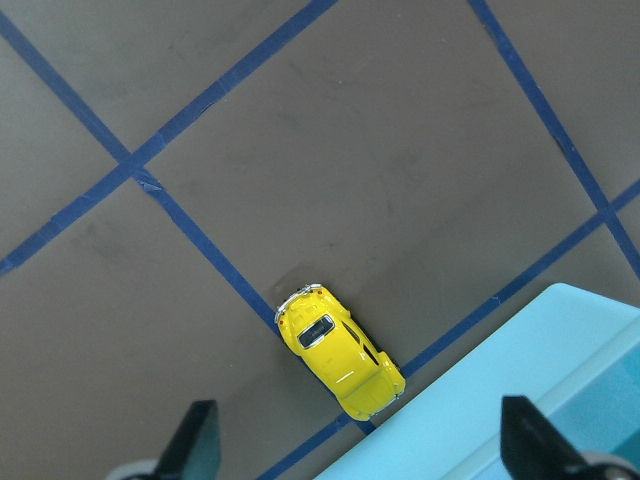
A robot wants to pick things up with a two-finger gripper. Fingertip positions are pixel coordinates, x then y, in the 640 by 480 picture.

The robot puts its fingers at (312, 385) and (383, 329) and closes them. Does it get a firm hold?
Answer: Yes

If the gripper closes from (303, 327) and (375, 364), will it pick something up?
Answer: No

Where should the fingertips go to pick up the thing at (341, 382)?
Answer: [[307, 372], [373, 319]]

